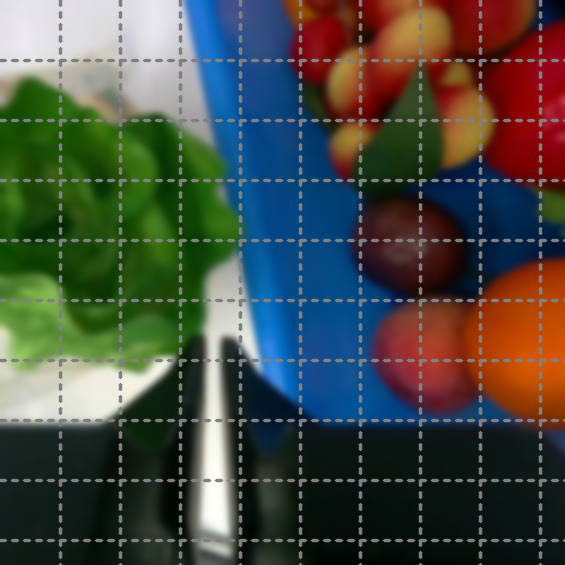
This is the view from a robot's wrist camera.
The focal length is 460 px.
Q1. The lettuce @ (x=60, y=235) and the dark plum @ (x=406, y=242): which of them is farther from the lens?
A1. The farther one is the dark plum.

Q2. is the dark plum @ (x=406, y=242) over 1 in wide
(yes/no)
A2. Yes.

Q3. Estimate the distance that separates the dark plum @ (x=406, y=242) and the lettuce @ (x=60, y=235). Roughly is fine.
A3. Straight line: 7 in.

